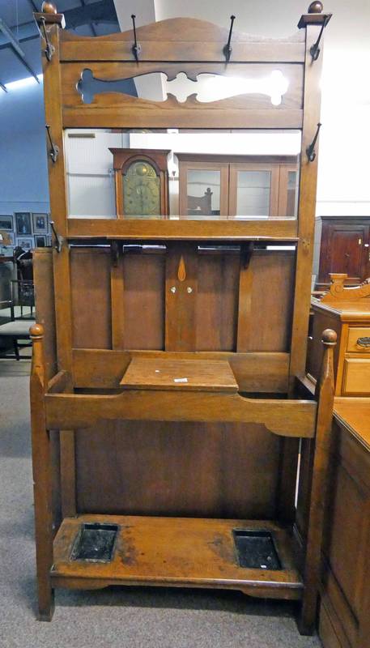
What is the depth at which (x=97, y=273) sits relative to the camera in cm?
148

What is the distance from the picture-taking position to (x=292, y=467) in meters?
1.55

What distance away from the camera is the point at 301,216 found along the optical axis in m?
1.36

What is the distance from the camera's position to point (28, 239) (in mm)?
8727

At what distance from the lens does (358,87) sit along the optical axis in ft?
11.9

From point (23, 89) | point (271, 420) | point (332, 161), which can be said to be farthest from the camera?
point (23, 89)

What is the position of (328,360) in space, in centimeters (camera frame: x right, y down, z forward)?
(43, 11, 115)

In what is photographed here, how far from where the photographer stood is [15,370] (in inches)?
164

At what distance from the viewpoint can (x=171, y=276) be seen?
1.46 metres

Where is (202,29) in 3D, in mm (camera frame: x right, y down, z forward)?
(58, -1006, 1300)

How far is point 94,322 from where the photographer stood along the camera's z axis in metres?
1.51

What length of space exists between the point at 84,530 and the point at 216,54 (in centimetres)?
185

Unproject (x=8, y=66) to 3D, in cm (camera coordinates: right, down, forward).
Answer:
(-322, -469, 693)

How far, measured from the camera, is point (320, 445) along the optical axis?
3.92 ft

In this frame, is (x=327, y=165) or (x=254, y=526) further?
(x=327, y=165)

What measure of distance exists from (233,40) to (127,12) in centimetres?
162

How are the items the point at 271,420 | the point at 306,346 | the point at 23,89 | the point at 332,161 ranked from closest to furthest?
the point at 271,420 < the point at 306,346 < the point at 332,161 < the point at 23,89

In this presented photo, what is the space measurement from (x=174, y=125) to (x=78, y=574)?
1573 mm

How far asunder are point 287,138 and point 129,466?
4.75 ft

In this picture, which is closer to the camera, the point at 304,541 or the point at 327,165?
the point at 304,541

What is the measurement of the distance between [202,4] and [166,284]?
2257mm

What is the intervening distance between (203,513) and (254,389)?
60 centimetres

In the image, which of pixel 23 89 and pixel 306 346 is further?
pixel 23 89
